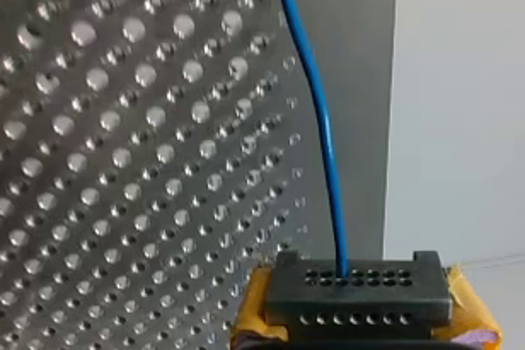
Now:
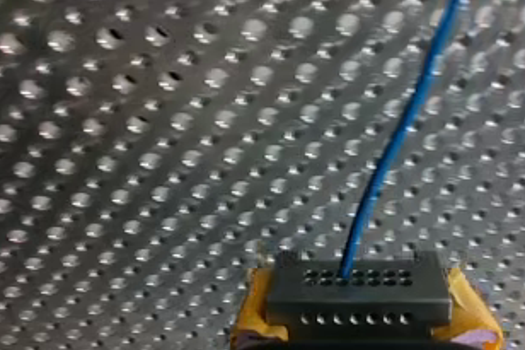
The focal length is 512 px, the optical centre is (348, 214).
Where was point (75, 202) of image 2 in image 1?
out of view
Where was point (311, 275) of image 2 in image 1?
on the gripper
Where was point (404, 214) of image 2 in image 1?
[130, 262]
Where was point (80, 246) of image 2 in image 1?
out of view
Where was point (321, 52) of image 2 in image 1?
out of view
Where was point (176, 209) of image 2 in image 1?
out of view
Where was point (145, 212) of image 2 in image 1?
out of view
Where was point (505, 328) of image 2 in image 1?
out of view
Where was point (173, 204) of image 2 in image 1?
out of view
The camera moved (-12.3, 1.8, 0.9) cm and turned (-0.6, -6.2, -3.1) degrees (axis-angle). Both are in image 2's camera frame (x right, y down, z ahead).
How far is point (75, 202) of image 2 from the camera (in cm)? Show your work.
Same point in image 1: out of view, so can't triangulate
Estimated depth ≈ 26.7 cm
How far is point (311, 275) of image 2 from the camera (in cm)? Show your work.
Same point in image 1: it moves with the camera, so can't triangulate
Estimated depth ≈ 12.0 cm
